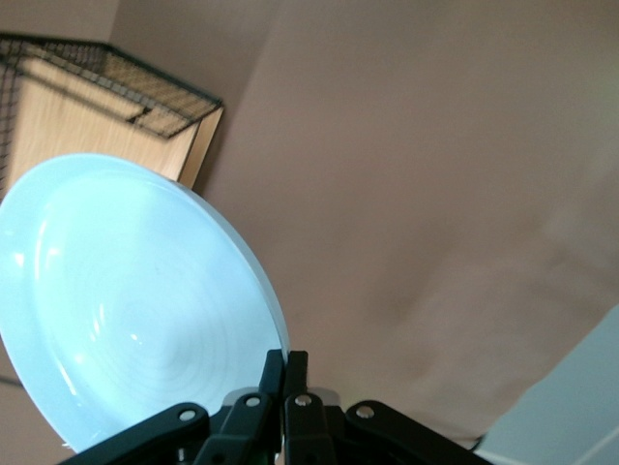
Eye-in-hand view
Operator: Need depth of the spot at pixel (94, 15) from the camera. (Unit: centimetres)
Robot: 44.7 centimetres
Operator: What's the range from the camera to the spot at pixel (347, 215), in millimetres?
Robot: 575 millimetres
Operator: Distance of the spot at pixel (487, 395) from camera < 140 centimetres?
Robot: yes
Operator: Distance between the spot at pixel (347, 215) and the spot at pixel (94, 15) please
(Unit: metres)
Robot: 0.415 metres
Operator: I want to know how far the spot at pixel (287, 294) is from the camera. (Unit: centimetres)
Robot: 63.3 centimetres
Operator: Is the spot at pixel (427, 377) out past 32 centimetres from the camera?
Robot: yes
